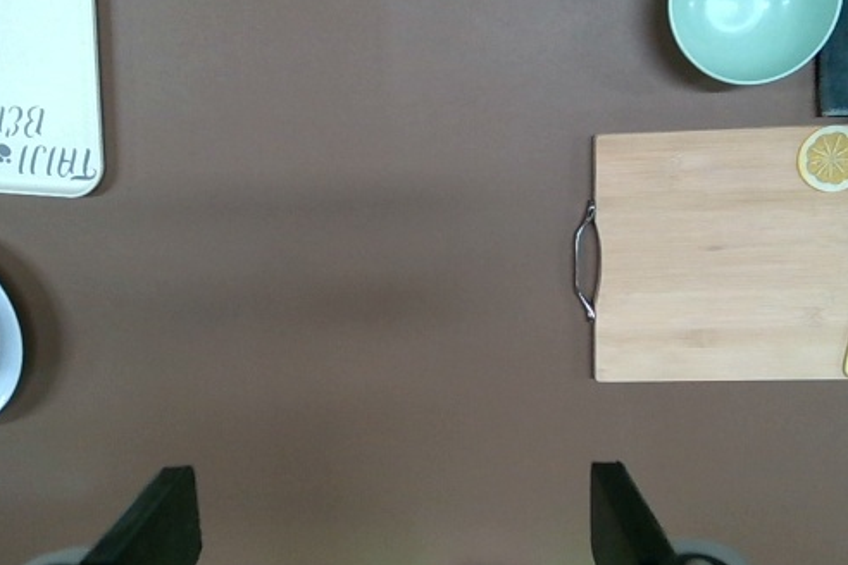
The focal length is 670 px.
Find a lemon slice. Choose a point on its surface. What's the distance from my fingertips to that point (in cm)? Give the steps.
Where the fingertips would meet: pixel (395, 474), depth ≈ 16.4 cm
Lemon slice: pixel (833, 161), depth ≈ 58.0 cm
Forward = object depth - fingertip depth = 58.0 - 16.4 = 41.6 cm
Right of the fingertips ≈ 35.6 cm
Down from the fingertips ≈ -12.2 cm
Straight-line distance = √(forward² + right² + down²) = √(41.6² + 35.6² + (-12.2)²) = 56.1 cm
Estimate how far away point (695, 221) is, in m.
0.604
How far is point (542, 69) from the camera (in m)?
0.596
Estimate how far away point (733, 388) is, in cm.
63.9
